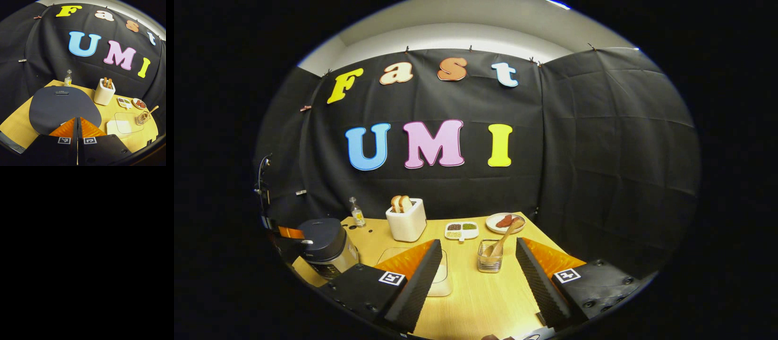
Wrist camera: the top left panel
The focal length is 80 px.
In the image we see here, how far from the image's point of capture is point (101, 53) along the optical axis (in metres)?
0.653

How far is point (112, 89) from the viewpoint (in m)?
0.502

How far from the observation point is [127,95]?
0.749 metres

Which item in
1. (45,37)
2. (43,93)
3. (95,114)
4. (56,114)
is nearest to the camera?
(56,114)

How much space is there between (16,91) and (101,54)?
3.468 feet

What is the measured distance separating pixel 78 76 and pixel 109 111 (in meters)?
0.484

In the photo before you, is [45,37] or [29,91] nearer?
[45,37]

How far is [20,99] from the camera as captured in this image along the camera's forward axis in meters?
0.679

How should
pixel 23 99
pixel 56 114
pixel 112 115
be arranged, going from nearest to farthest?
pixel 56 114 → pixel 112 115 → pixel 23 99

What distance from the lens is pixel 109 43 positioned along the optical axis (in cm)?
59.8

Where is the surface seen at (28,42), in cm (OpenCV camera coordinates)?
(-64.7, -57.8, 57.1)

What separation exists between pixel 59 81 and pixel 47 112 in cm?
64.1

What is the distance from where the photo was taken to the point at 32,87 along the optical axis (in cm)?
79.9

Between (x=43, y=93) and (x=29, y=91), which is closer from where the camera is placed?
(x=43, y=93)

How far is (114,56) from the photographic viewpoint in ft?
2.124

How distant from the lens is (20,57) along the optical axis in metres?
0.559

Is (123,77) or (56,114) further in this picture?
(123,77)

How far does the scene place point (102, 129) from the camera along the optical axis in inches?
12.90

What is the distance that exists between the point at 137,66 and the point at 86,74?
578 millimetres

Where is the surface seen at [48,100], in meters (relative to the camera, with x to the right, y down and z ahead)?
(-0.116, 0.069, 0.223)

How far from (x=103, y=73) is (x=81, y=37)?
1.538ft

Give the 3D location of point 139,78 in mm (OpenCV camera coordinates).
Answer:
(639, -67, 654)

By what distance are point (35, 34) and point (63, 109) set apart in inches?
39.39
